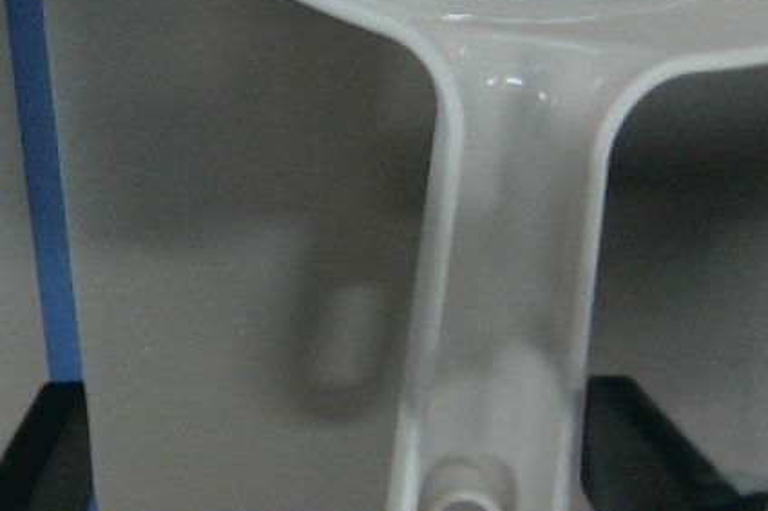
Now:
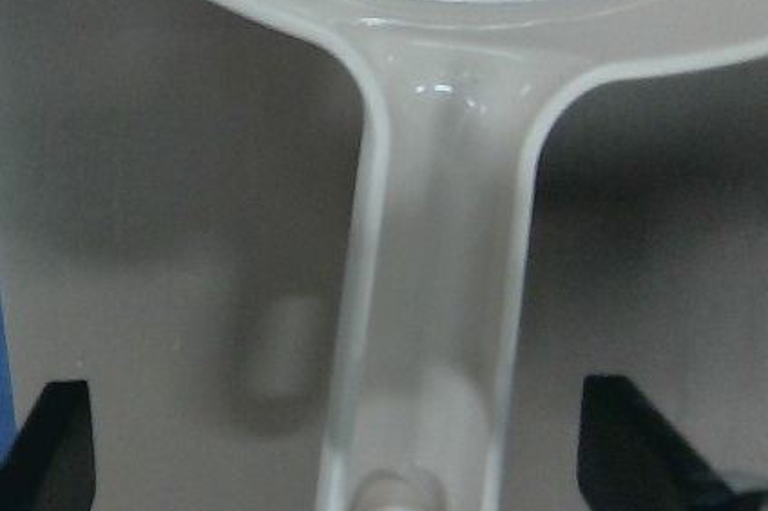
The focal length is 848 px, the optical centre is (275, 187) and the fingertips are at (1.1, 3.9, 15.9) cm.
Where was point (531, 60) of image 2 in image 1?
[603, 53]
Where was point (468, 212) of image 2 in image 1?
[540, 203]
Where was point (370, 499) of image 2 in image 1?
[441, 484]
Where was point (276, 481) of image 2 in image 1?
[340, 467]
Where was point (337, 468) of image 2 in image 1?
[412, 452]
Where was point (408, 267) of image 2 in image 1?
[482, 254]
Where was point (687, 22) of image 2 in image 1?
[757, 14]
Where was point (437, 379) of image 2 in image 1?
[509, 368]
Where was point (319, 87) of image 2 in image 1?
[387, 83]
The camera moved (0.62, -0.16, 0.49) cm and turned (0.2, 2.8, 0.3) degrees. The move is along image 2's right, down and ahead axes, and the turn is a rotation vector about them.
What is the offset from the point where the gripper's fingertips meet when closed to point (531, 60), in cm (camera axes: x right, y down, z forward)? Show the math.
Same point in image 1: (603, 53)
Lens distortion: small
Without the rotation = (603, 53) rotated by (-0.2, -2.8, -0.3) degrees = (555, 57)
Disparity in x = 555 - 531 = 24 px
Pixels from centre = 555 - 275 = 280 px
Depth = (focal length * move right - pixels from centre * move ahead) / disparity = (848 * 0.62 - 280 * 0.49) / 24 = (525.76 - 137.2) / 24 = 388.56 / 24 = 16.2 cm
Right of the camera = (x - centre x) * depth / focal length = (531 - 275) * 16.2 / 848 = 4.9 cm
Down from the camera = (y - centre y) * depth / focal length = (60 - 187) * 16.2 / 848 = -2.4 cm
From the fingertips = (right, down, depth) - fingertips = (4.9, -2.4, 16.2) - (1.1, 3.9, 15.9) = (3.8, -6.3, 0.3) cm
Between the fingers? no
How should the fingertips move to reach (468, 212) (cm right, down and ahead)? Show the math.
Same point in image 1: (540, 203)
Lens distortion: small
Without the rotation = (540, 203) rotated by (-0.2, -2.8, -0.3) degrees = (495, 204)
Disparity in x = 495 - 468 = 27 px
Pixels from centre = 495 - 275 = 220 px
Depth = (focal length * move right - pixels from centre * move ahead) / disparity = (848 * 0.62 - 220 * 0.49) / 27 = (525.76 - 107.8) / 27 = 417.96 / 27 = 15.5 cm
Right of the camera = (x - centre x) * depth / focal length = (468 - 275) * 15.5 / 848 = 3.5 cm
Down from the camera = (y - centre y) * depth / focal length = (212 - 187) * 15.5 / 848 = 0.5 cm
From the fingertips = (right, down, depth) - fingertips = (3.5, 0.5, 15.5) - (1.1, 3.9, 15.9) = (2.4, -3.4, -0.4) cm
Between the fingers? no
